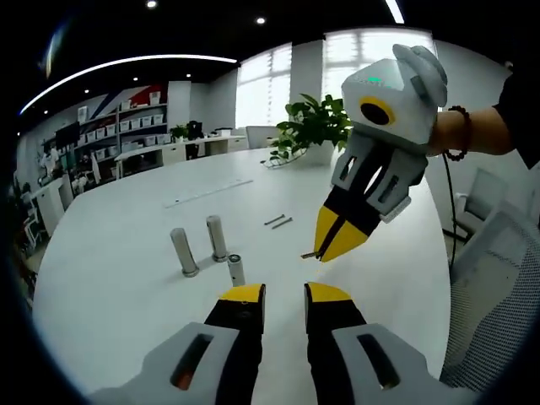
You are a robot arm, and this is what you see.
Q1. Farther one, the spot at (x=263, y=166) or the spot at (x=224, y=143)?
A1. The spot at (x=224, y=143).

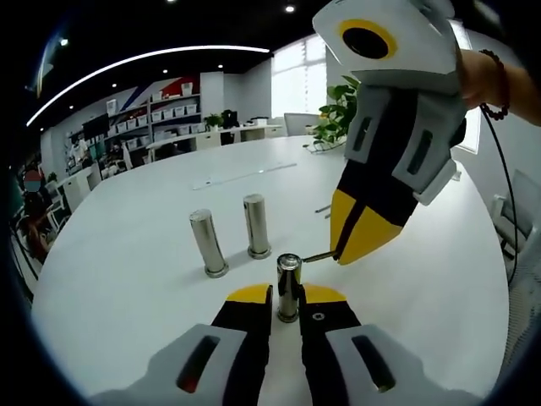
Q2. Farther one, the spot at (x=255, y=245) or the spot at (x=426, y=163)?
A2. The spot at (x=255, y=245).

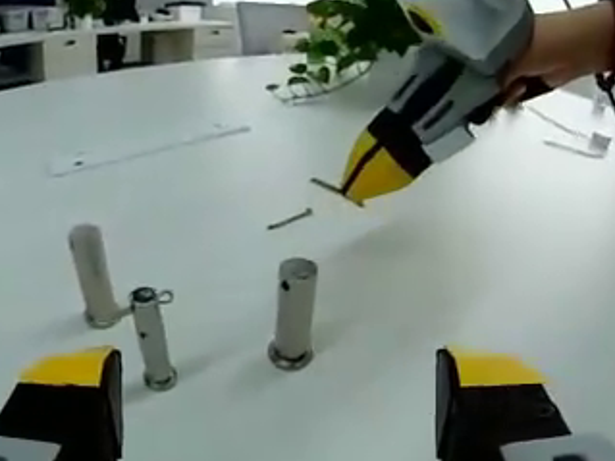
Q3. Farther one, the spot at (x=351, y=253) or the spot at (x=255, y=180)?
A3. The spot at (x=255, y=180).

